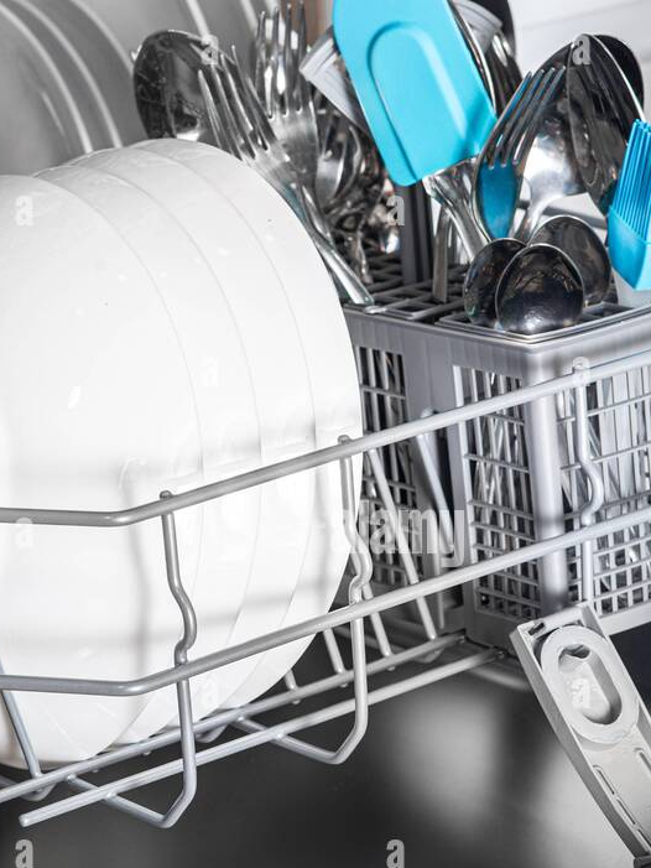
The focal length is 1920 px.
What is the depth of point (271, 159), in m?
0.83
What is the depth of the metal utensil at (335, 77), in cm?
78.6
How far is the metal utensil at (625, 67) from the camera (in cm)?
76.8
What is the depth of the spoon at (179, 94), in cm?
84.5
